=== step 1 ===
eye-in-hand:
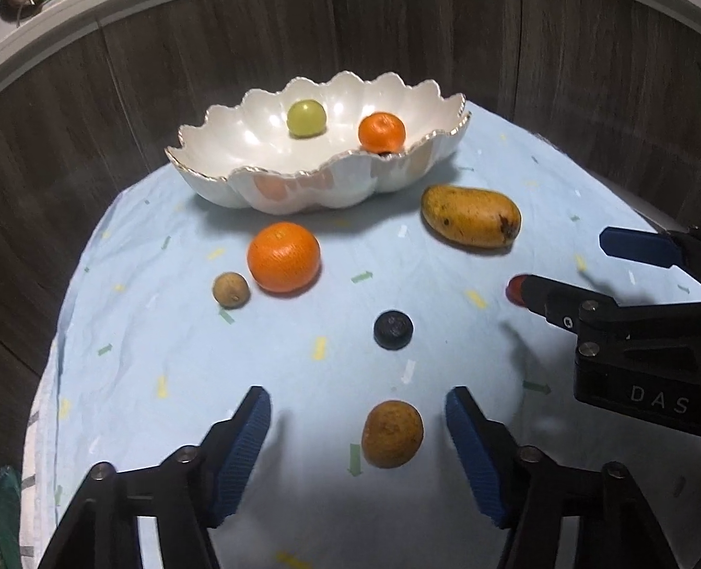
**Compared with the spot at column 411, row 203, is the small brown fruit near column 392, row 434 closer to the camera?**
Yes.

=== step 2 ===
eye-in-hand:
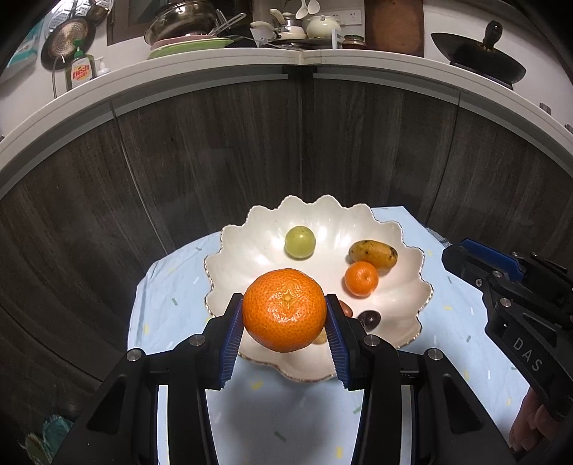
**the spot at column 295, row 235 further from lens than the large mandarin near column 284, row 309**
Yes.

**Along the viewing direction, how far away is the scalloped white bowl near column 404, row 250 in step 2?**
About 28.0 cm.

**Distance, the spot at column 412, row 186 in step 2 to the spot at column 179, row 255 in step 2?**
About 49.8 cm.

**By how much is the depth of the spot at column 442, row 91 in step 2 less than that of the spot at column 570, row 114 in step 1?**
9.2 cm.

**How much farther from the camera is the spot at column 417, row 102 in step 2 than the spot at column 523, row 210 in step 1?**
7.0 cm.

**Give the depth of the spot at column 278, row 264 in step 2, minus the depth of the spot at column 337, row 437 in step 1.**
19.8 cm.

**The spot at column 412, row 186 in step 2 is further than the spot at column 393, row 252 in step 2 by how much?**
About 15.1 cm.

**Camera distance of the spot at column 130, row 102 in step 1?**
About 33.2 cm.

